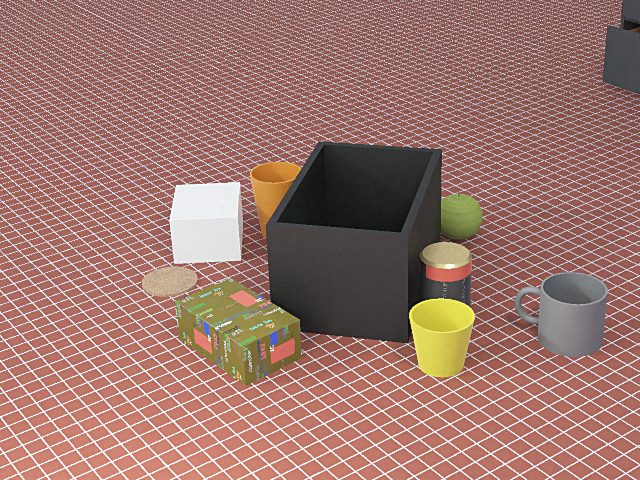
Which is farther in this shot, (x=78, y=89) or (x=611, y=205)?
(x=78, y=89)

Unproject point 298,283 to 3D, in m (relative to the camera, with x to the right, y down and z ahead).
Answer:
(-0.030, 0.061, 1.601)

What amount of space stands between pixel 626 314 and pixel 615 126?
0.721 meters

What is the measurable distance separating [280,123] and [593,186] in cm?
67.1

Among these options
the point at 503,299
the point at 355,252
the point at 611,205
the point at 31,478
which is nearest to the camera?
the point at 31,478

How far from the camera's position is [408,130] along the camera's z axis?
2291 mm

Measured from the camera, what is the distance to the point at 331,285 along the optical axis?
1589mm

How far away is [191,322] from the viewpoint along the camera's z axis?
1.586m

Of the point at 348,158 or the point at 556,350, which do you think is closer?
the point at 556,350

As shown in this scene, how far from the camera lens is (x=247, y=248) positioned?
6.137ft

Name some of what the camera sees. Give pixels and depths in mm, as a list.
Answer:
- box (207, 223): 1800 mm
- can (445, 272): 1576 mm

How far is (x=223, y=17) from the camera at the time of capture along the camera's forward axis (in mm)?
3028

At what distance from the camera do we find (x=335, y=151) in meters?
1.813

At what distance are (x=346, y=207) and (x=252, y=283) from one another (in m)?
0.211

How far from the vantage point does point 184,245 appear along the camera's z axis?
181.7cm

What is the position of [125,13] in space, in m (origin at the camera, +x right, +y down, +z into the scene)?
(-0.532, -0.619, 3.095)

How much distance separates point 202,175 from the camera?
7.001 feet

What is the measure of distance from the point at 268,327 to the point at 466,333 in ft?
0.872
